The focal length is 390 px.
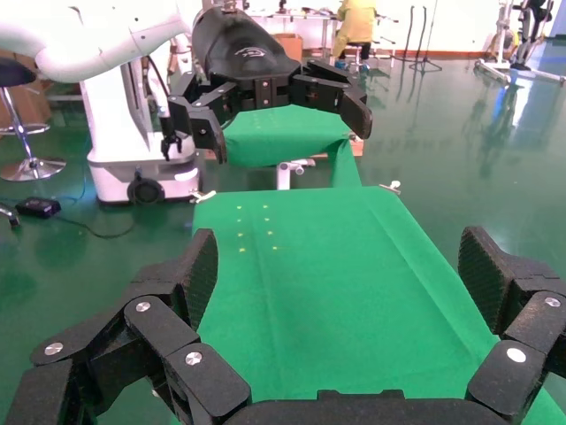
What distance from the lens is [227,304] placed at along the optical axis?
0.749 metres

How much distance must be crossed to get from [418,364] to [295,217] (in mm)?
485

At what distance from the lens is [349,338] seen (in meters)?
0.660

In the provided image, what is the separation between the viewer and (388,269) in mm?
802

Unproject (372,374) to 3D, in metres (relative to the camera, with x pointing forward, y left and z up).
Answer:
(0.598, -0.143, -0.258)

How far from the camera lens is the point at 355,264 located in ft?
2.701

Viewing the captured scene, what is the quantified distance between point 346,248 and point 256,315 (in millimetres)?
267

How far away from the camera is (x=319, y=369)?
2.014ft

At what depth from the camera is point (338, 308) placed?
0.720m

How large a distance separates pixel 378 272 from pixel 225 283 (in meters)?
0.319

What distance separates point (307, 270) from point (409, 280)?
21.3 centimetres

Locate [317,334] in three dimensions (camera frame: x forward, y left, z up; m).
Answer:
(0.673, -0.062, -0.214)

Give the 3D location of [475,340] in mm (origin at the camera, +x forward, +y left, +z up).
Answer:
(635, -332, -221)

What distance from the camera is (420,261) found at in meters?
0.817

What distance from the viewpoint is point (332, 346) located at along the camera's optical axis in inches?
25.56

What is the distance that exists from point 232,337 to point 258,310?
0.076m

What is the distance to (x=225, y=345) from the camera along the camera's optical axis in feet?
2.185
